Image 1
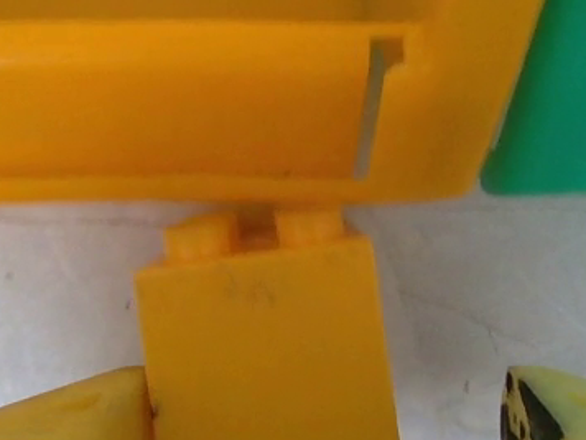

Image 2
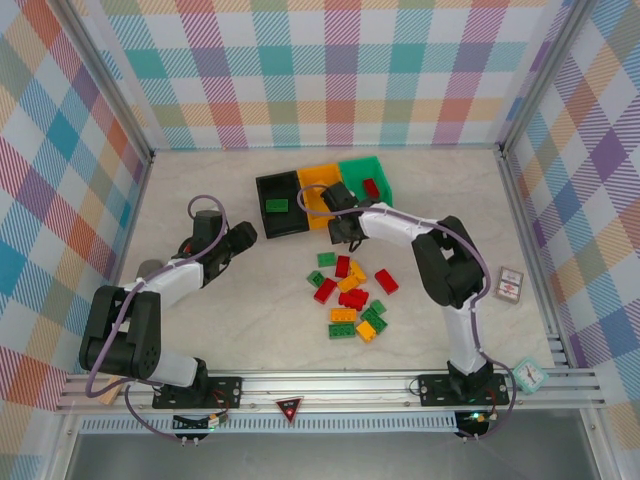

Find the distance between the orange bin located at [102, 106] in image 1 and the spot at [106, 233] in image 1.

~48 mm

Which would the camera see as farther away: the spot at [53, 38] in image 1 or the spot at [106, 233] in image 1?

The spot at [106, 233] in image 1 is further.

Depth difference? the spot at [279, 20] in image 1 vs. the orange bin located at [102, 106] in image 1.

38 mm.

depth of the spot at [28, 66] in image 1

Depth: 69 mm.

